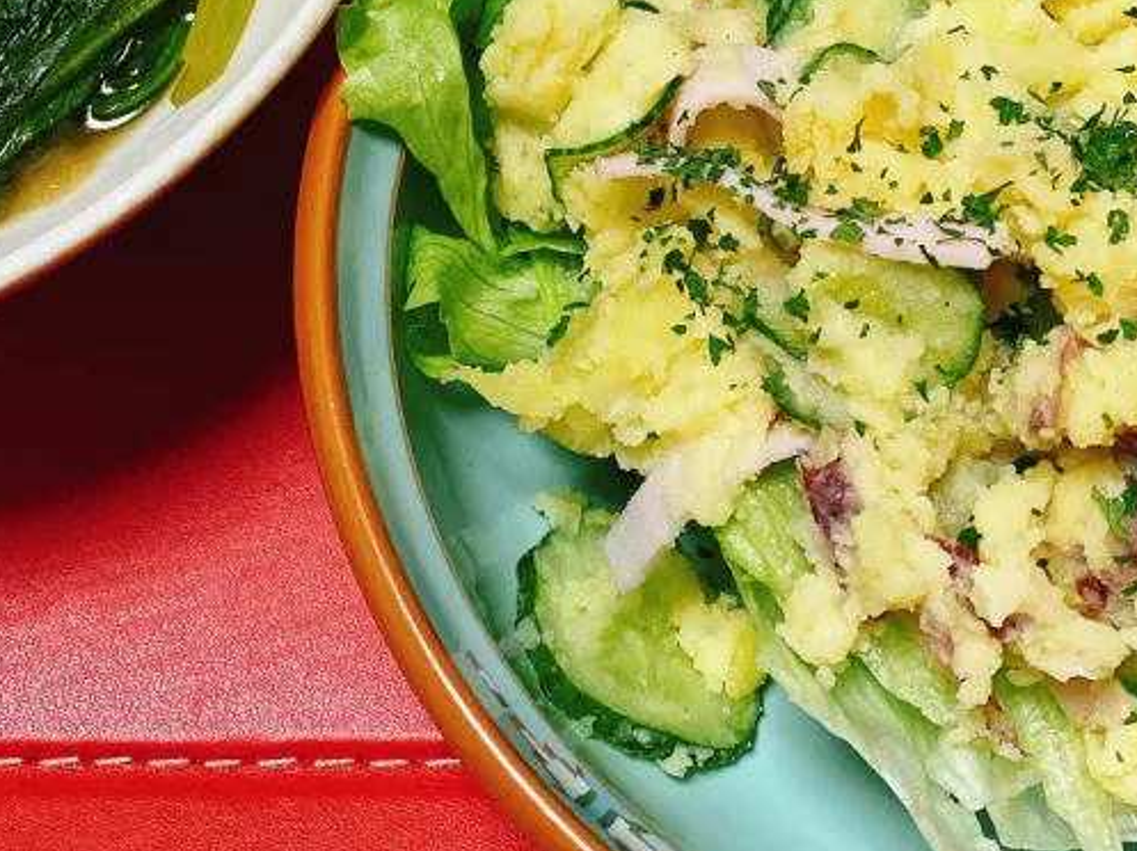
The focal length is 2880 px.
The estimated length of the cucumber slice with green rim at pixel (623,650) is 3.1 centimeters.
